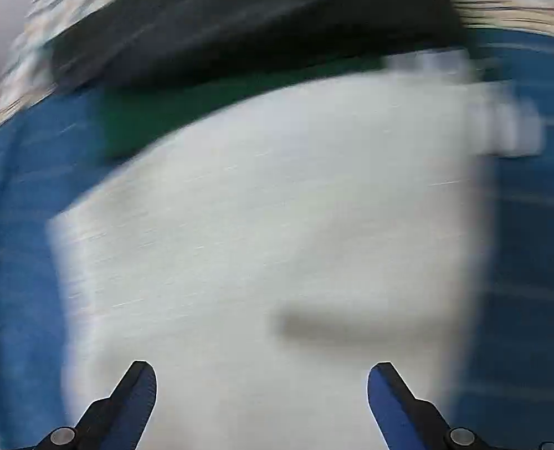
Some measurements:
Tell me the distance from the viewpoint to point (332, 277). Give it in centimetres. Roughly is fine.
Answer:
about 21 centimetres
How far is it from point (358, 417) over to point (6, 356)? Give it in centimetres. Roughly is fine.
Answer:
about 54 centimetres
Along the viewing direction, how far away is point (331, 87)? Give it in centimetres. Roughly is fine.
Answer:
about 24 centimetres
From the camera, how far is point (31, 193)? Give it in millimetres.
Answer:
about 416 millimetres
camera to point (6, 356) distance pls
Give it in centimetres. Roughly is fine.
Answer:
about 39 centimetres
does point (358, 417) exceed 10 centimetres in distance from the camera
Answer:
yep
